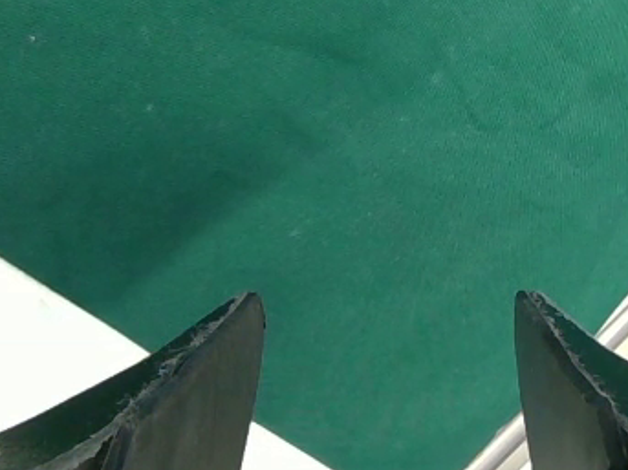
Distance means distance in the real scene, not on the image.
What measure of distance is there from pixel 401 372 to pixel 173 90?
12.8 centimetres

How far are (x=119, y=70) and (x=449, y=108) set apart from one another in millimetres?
98

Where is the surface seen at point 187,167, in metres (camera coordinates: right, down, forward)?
(-0.030, -0.017, 0.182)

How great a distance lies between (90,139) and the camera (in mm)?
168

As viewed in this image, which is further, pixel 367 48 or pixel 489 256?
pixel 489 256

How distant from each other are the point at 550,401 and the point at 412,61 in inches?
4.81

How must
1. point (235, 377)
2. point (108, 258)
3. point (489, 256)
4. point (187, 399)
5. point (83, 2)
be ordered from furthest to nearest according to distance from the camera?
point (489, 256) → point (108, 258) → point (83, 2) → point (235, 377) → point (187, 399)

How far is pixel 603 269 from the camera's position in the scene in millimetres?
287

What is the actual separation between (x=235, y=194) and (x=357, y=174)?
0.037m

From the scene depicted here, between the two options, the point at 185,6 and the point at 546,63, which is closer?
the point at 185,6

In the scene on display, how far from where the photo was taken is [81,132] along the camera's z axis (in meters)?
0.167

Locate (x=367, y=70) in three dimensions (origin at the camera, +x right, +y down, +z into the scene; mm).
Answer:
(15, -46, 196)

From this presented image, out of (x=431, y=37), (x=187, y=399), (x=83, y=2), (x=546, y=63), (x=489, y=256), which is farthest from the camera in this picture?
(x=489, y=256)

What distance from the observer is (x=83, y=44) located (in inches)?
6.29

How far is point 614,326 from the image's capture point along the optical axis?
314 millimetres

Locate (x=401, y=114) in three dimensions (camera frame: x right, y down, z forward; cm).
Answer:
(2.6, -3.5, 20.7)

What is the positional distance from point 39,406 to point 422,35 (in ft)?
0.456

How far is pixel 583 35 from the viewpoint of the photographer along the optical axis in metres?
0.232

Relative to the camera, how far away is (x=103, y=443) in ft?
0.268

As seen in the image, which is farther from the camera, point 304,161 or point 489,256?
point 489,256

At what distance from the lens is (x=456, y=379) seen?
0.264 m

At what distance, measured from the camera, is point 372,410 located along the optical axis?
0.812ft

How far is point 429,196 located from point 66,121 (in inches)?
4.28
